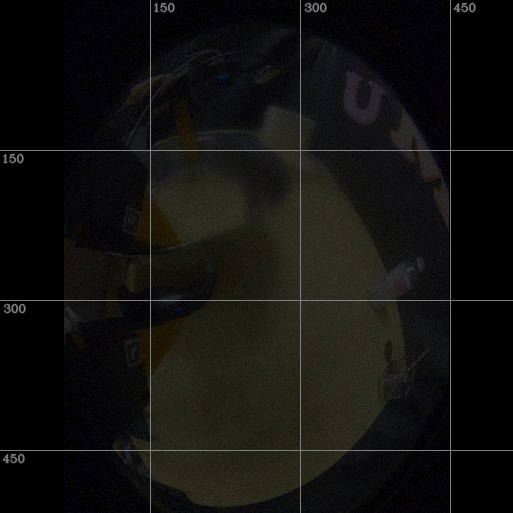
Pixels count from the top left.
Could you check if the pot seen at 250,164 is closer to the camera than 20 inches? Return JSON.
{"answer": true}
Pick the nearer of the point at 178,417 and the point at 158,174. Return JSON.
{"answer": "point at 178,417"}
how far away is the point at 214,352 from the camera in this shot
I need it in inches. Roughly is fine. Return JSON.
{"answer_in": 8}
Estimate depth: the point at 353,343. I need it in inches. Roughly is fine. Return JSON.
{"answer_in": 10}
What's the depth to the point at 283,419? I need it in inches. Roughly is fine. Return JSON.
{"answer_in": 6}
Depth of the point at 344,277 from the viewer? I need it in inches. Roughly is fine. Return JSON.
{"answer_in": 13}
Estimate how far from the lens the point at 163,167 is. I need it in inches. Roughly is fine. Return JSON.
{"answer_in": 10}
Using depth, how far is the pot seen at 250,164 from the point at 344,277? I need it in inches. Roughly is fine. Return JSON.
{"answer_in": 12}
